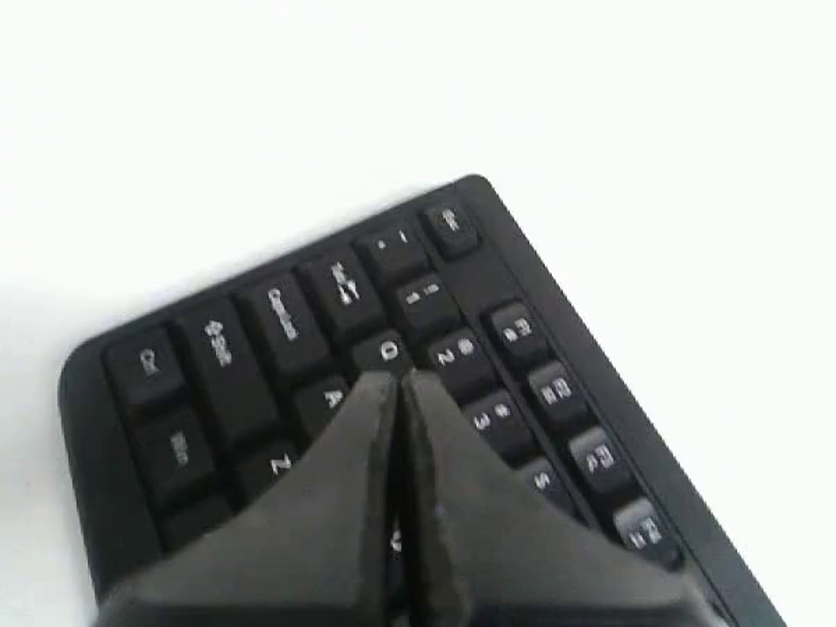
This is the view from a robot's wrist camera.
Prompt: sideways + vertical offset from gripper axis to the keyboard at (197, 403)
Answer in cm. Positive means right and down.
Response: [-5.1, 2.4]

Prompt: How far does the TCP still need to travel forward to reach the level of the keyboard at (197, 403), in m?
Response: 0.057

